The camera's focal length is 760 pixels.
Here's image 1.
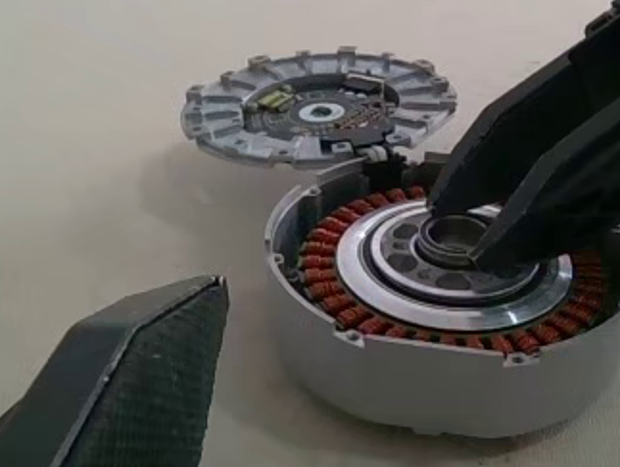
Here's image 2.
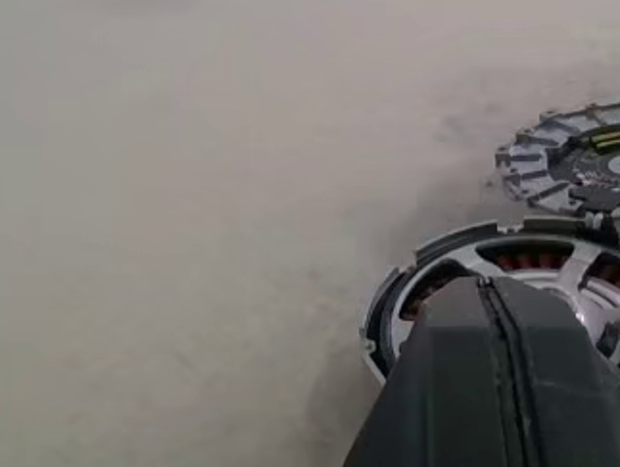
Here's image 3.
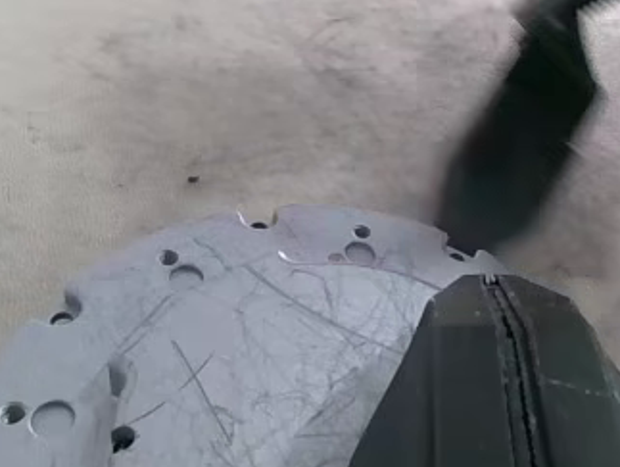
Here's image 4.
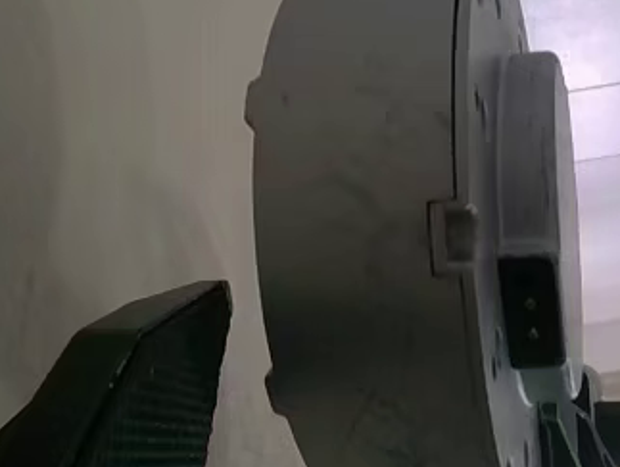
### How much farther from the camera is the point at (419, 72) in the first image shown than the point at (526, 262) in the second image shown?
10cm.

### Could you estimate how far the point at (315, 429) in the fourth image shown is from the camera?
10cm.

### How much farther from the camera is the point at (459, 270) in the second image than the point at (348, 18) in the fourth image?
8cm.

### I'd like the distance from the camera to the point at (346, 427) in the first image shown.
18cm.

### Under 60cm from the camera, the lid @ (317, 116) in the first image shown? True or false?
True.

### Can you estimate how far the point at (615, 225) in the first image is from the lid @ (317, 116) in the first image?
13cm.

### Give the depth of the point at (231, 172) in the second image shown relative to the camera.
30cm.

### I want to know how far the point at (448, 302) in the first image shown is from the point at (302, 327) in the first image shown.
3cm.

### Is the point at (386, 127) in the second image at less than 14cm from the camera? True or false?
False.

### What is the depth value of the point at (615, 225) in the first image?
17cm.

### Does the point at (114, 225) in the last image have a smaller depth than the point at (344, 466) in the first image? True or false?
False.

